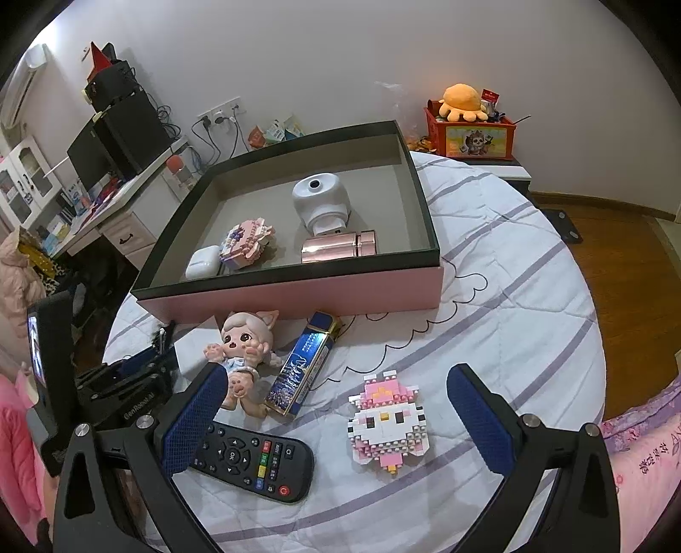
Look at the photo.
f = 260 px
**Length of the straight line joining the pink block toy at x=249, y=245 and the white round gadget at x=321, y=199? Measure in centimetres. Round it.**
Around 8 centimetres, point to point.

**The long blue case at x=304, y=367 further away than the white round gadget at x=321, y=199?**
no

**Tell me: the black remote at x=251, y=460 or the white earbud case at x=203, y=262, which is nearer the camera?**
The black remote is nearer.

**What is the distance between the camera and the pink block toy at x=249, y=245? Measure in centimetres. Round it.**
Roughly 23 centimetres from the viewpoint.

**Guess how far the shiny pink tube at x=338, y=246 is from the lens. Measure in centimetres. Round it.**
Roughly 18 centimetres from the viewpoint.

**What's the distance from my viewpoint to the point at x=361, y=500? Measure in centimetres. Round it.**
Close to 12 centimetres.

